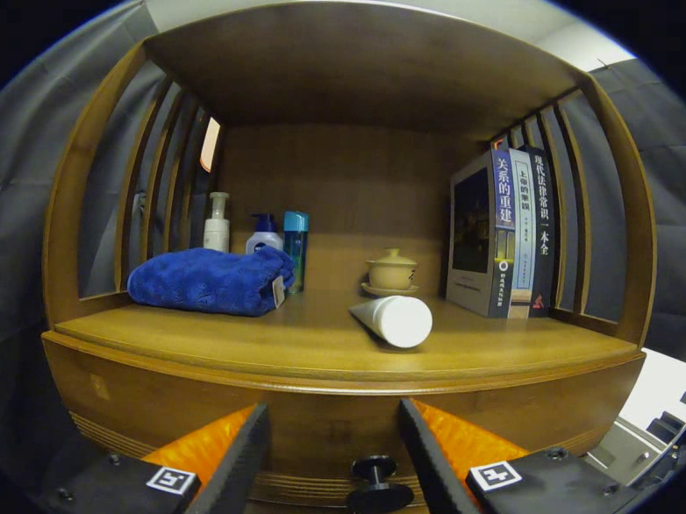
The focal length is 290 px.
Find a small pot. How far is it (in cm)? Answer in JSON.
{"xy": [394, 267], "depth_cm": 43.3}
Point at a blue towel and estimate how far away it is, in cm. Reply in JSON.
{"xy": [199, 279], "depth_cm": 27.4}
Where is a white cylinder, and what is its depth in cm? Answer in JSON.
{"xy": [394, 316], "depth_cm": 19.9}
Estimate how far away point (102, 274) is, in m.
0.72
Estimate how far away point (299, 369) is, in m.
0.16
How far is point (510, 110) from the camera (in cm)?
32.3
